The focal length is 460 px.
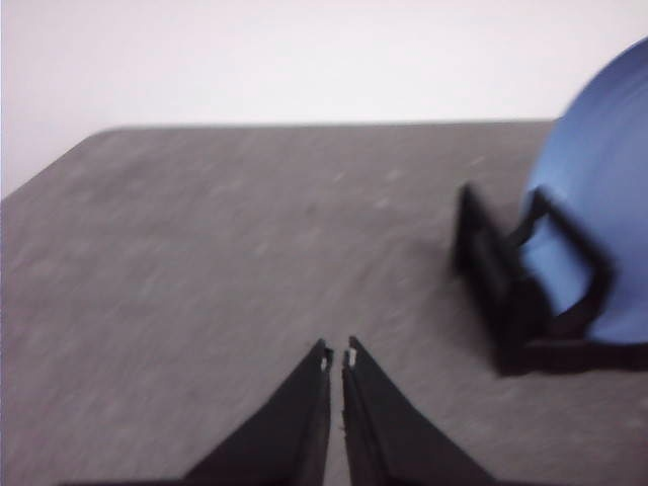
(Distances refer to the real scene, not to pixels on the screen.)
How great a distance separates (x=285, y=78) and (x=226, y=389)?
0.519 meters

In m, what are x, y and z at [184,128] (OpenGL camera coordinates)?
(-0.244, 0.183, -0.740)

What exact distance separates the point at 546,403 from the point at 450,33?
1.763 ft

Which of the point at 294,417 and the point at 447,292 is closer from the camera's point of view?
the point at 294,417

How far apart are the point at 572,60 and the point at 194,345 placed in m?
0.640

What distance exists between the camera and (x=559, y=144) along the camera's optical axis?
0.372 m

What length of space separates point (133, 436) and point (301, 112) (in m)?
0.547

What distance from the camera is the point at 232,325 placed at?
0.339 meters

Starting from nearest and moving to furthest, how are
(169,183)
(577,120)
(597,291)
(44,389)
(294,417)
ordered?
(294,417) < (597,291) < (44,389) < (577,120) < (169,183)

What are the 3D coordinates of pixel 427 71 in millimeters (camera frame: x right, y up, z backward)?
(132, 249, -672)

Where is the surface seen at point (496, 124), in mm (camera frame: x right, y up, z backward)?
(243, 180, -703)

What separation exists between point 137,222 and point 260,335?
0.226 meters

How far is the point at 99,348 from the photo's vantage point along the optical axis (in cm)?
32.2

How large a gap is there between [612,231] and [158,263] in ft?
1.188

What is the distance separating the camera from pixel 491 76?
0.672 metres

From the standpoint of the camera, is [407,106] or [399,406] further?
[407,106]

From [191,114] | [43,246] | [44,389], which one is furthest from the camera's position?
[191,114]

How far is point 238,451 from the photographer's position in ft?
0.243

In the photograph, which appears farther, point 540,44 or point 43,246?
point 540,44

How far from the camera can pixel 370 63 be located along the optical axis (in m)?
0.669

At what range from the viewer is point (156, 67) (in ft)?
2.245

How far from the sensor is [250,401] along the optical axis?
0.281 m

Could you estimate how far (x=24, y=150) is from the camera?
759 millimetres
